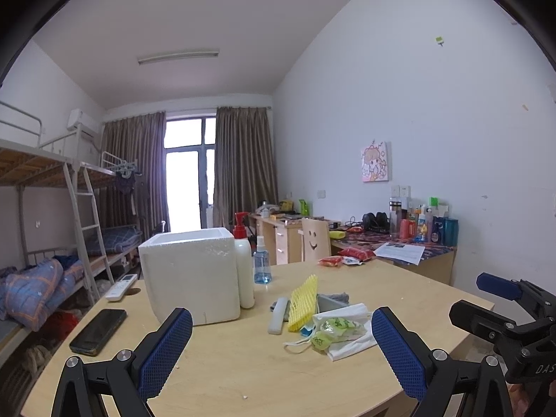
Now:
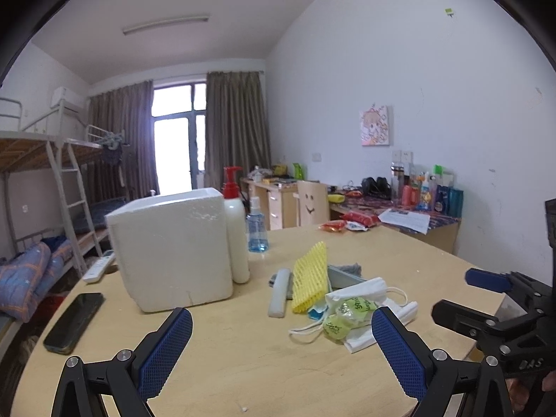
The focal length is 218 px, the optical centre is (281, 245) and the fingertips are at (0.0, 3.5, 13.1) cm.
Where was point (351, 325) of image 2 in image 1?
[332, 339]
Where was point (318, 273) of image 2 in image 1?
[309, 300]
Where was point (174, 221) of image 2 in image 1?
[195, 256]
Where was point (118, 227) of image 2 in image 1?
[148, 257]
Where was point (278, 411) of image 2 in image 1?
[272, 402]
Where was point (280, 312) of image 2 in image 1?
[277, 330]
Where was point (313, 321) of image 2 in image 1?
[304, 337]
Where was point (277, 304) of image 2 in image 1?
[275, 324]
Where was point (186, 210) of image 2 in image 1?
[204, 248]
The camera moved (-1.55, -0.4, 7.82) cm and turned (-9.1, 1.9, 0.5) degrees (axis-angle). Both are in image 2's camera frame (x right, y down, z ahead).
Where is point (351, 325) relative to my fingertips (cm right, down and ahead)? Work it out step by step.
Match in image 1: (332, 339)
Lens distortion: small
Corrected for the turn = (332, 339) rotated by (9.1, -1.9, -0.5) degrees = (323, 299)
Shift in x = 323 - 351 = -28 px
Pixels from centre = 323 - 281 = 42 px
Depth = (focal length × move right - pixels from centre × move ahead) / shift = (218 × (-1.55) - 42 × 7.82) / (-28) = (-337.9 - 328.44) / (-28) = -666.34 / (-28) = 23.8 cm
Right of the camera ≈ 8.3 cm
Down from the camera ≈ 9.5 cm
Offset = (right, down, depth) - fingertips = (8.3, 9.5, 23.8) - (0.0, 3.5, 13.1) = (8.3, 6.0, 10.7) cm
Between the fingers? no
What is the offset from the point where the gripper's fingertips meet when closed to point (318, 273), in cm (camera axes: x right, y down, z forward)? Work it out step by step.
Match in image 1: (309, 300)
Lens distortion: small
Corrected for the turn = (309, 300) rotated by (9.1, -1.9, -0.5) degrees = (301, 264)
Shift in x = 301 - 318 = -17 px
Pixels from centre = 301 - 281 = 20 px
Depth = (focal length × move right - pixels from centre × move ahead) / shift = (218 × (-1.55) - 20 × 7.82) / (-17) = (-337.9 - 156.4) / (-17) = -494.3 / (-17) = 29.1 cm
Right of the camera = (x - centre x) × depth / focal length = (318 - 281) × 29.1 / 218 = 4.9 cm
Down from the camera = (y - centre y) × depth / focal length = (273 - 245) × 29.1 / 218 = 3.7 cm
Offset = (right, down, depth) - fingertips = (4.9, 3.7, 29.1) - (0.0, 3.5, 13.1) = (4.9, 0.2, 16.0) cm
Between the fingers? no
